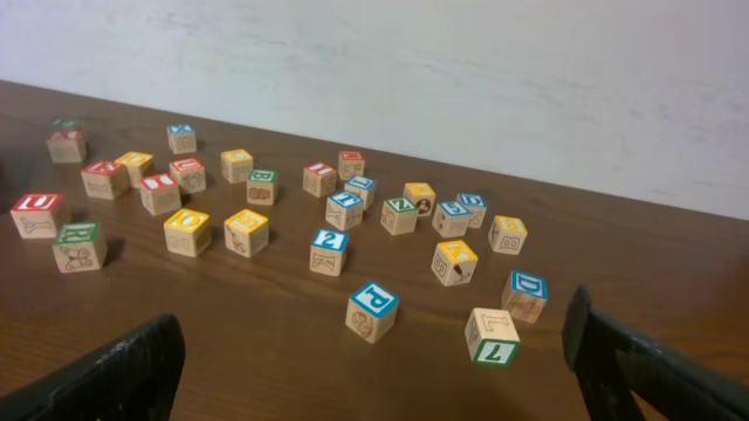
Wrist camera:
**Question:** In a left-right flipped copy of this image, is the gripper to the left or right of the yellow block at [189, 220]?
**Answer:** left

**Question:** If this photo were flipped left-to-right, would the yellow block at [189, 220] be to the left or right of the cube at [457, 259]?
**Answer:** right

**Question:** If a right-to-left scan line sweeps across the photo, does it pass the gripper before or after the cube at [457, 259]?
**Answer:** after

